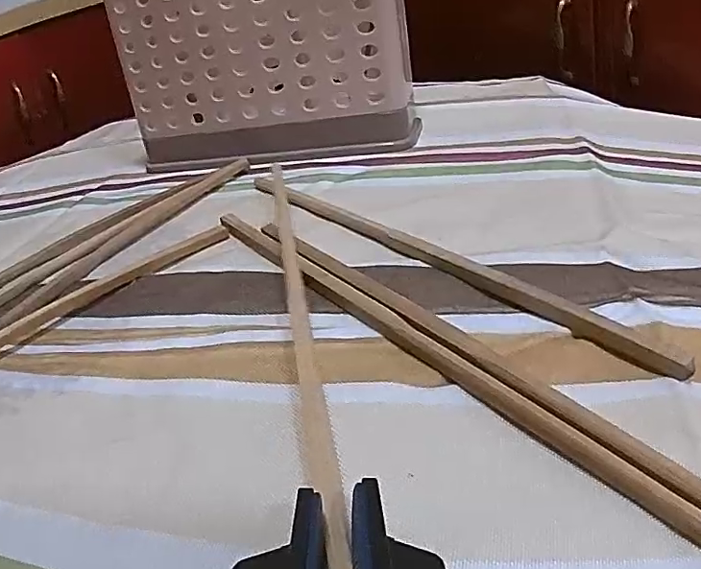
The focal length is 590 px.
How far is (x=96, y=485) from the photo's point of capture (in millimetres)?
144

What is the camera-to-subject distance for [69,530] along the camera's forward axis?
0.13 metres

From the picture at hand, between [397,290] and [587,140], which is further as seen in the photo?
[587,140]

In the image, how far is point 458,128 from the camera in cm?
36.0

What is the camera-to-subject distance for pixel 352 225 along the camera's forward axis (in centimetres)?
25.2

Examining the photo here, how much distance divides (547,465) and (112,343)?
15.6 centimetres

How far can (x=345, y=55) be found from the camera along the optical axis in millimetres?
316

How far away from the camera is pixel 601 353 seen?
0.16 m

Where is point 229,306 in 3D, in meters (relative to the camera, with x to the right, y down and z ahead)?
(-0.044, 0.008, 0.215)

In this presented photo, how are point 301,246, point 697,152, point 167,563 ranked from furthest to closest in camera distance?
point 697,152
point 301,246
point 167,563

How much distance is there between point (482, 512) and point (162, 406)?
100 millimetres

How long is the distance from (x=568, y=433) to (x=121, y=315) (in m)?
0.17

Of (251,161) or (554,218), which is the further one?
(251,161)

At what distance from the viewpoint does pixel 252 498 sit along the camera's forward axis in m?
0.14

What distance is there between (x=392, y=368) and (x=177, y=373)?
0.07 metres

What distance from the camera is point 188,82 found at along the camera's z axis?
342mm

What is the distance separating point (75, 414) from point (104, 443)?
22mm

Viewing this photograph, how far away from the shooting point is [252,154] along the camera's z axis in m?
0.36

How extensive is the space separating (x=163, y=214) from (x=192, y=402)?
0.16m

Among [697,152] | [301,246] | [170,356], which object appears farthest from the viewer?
[697,152]

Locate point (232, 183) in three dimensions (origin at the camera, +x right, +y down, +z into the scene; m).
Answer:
(-0.066, -0.058, 0.330)

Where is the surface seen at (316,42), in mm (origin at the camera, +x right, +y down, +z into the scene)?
(-18, -138, 314)

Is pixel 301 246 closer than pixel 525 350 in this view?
No
